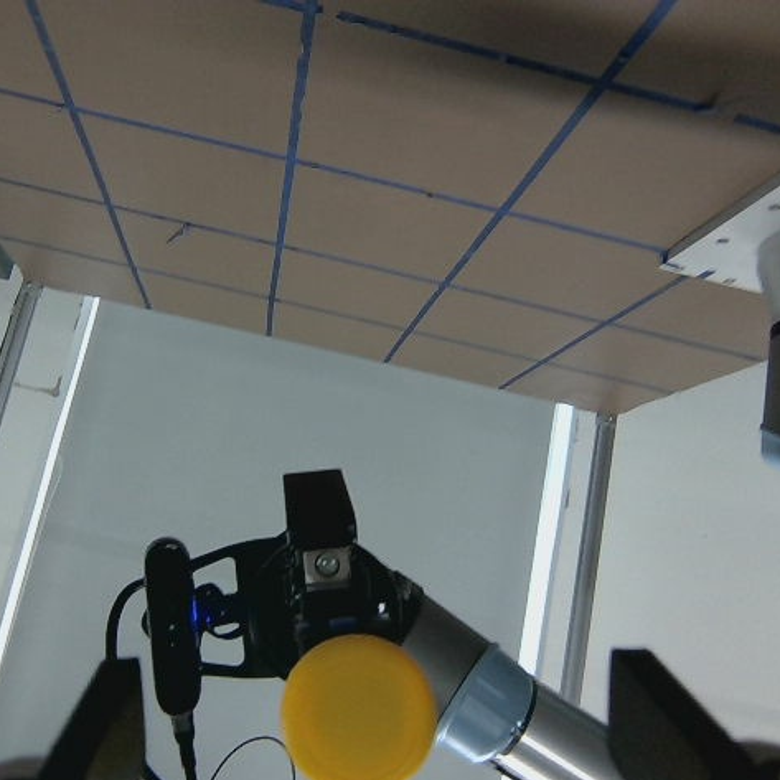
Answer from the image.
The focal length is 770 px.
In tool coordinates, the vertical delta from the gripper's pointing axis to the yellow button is 79 mm down.
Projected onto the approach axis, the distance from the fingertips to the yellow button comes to 137 mm.
